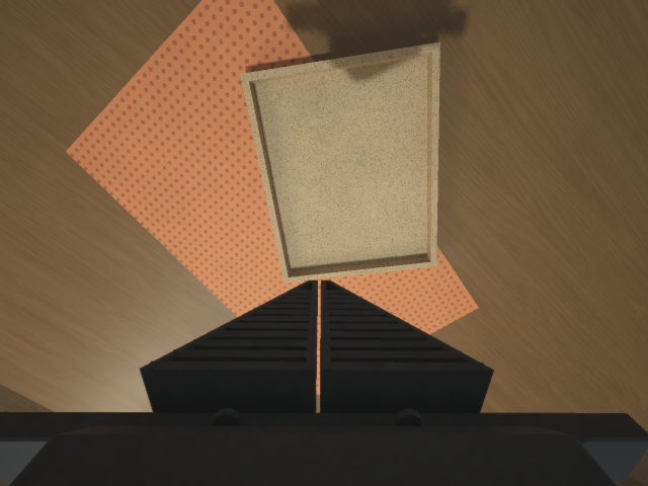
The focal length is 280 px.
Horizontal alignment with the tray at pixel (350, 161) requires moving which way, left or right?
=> right
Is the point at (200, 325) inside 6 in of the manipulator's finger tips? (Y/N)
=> N
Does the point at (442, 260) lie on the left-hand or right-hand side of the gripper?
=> right
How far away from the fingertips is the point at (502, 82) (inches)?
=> 11.1 in
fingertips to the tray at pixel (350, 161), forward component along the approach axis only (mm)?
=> 200 mm
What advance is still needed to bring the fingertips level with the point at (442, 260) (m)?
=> 0.198 m
